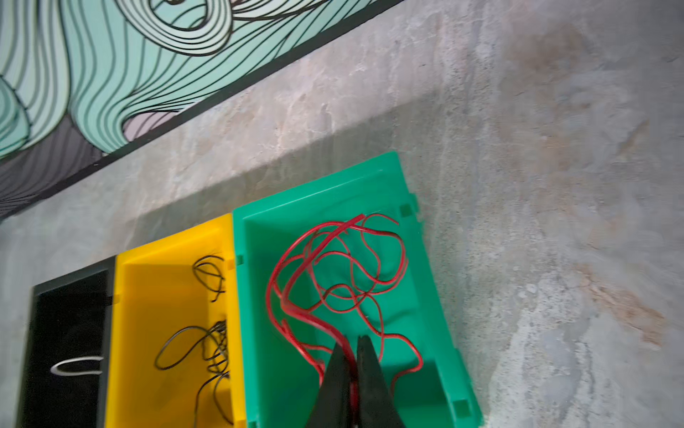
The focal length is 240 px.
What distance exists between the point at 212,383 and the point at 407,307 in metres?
0.203

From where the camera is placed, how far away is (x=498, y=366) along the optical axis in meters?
0.169

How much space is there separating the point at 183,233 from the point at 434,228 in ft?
0.654

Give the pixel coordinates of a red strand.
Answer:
(286, 306)

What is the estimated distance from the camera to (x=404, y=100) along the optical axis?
0.763 feet

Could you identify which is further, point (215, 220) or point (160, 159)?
point (160, 159)

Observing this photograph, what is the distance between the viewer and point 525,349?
166mm

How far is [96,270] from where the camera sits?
0.208 metres

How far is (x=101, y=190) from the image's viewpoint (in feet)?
1.193

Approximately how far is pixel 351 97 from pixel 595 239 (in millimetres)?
229

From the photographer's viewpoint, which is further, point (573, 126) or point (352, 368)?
point (573, 126)

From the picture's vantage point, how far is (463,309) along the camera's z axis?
18.3cm

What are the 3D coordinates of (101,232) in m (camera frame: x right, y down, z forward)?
(-0.360, 0.029, 0.344)

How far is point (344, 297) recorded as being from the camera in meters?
0.207

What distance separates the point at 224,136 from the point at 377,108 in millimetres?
196

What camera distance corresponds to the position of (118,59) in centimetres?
28.9

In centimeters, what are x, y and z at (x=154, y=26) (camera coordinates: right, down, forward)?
(-22.2, -19.3, 26.9)

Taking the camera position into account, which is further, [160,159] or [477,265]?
[160,159]
